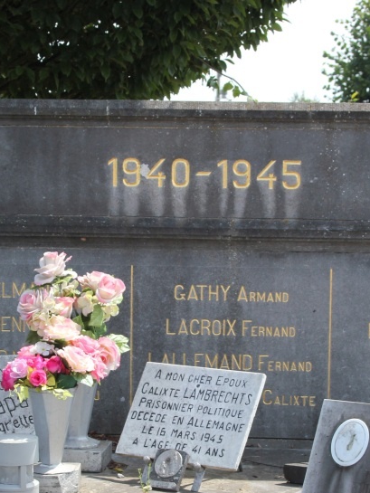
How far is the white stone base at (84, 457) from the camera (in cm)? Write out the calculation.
Edges: (62, 456), (111, 456)
True size ≈ 32.1 cm
Size in the image = 111 - 62 = 49 px
Focal length ≈ 910 px
Depth = focal length · true size / size in the image = 910 · 32.1 / 49 = 596.1 cm
